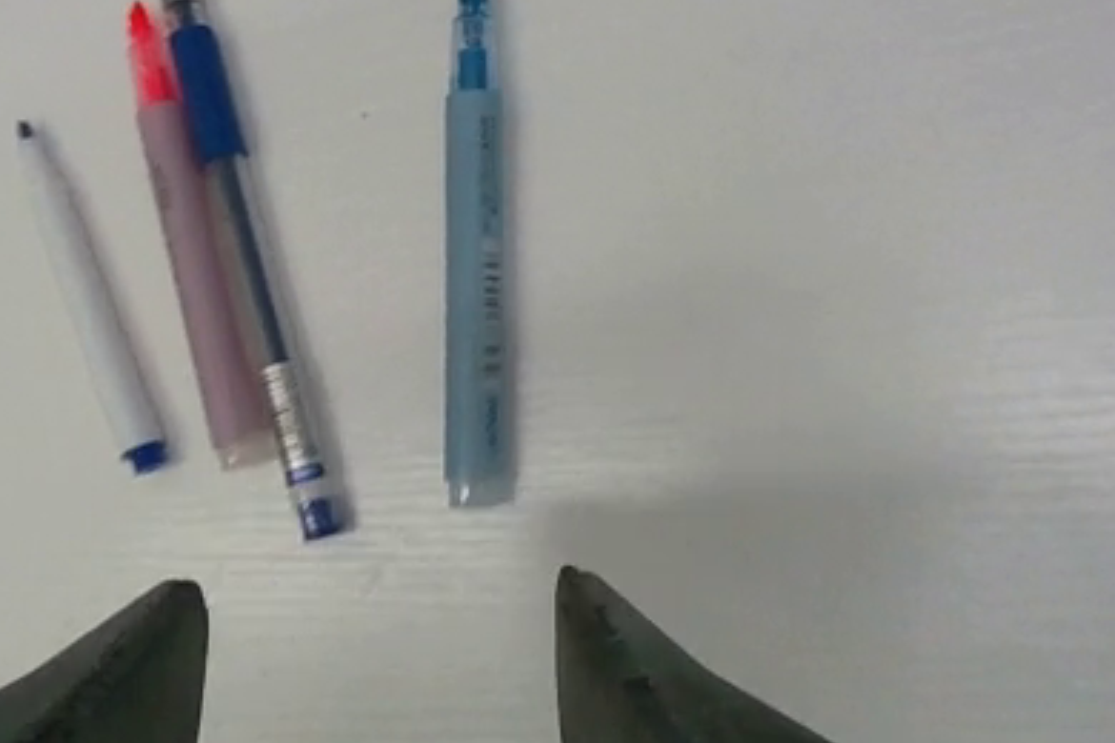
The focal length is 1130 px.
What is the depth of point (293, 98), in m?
0.24
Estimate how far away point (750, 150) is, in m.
0.20
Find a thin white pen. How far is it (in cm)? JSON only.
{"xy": [90, 298], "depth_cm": 25.3}
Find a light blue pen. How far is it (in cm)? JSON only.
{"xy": [476, 250], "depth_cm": 22.0}
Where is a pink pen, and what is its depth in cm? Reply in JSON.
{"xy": [192, 278], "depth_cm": 24.1}
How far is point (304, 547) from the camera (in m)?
0.24
